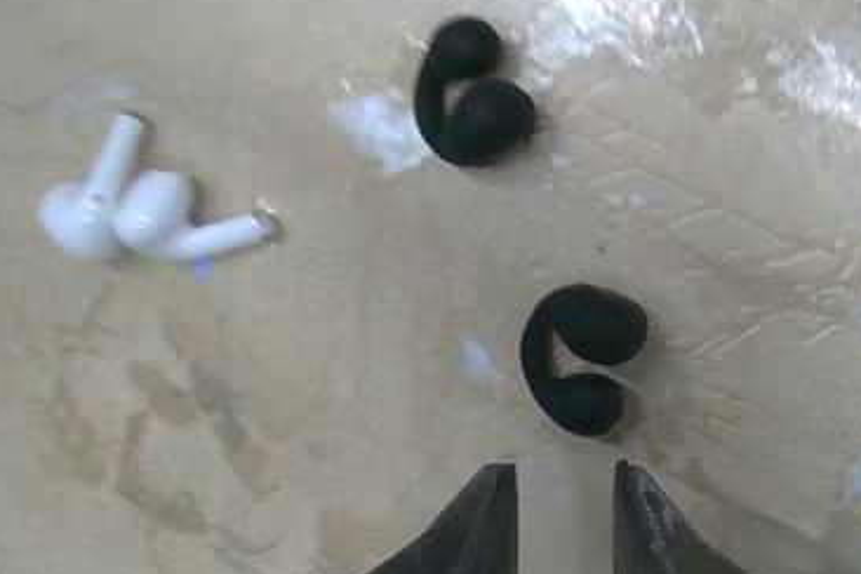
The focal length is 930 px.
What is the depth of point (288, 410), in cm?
19.3
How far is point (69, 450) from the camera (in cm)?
20.9
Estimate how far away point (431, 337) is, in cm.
18.3
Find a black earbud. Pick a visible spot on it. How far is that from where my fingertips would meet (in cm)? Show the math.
Where the fingertips would meet: pixel (562, 485), depth ~ 14.9 cm
Black earbud: pixel (492, 123), depth ~ 16.3 cm
Forward = object depth - fingertip depth = 16.3 - 14.9 = 1.4 cm
Right of the fingertips ~ -1.2 cm
Down from the fingertips ~ -6.2 cm
Distance = sqrt(forward**2 + right**2 + down**2) = sqrt(1.4**2 + (-1.2)**2 + (-6.2)**2) = 6.5 cm
